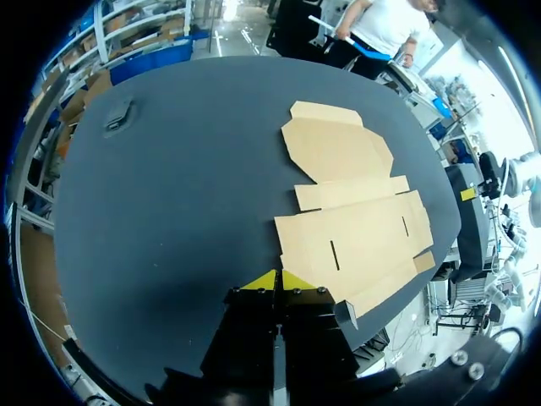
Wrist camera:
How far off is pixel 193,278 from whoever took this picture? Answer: roughly 0.187 metres
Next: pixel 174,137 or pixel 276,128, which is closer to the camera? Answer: pixel 174,137
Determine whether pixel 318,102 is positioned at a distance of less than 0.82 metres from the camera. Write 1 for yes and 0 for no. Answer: 1
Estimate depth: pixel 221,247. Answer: roughly 0.208 metres
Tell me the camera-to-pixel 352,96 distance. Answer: roughly 0.402 metres
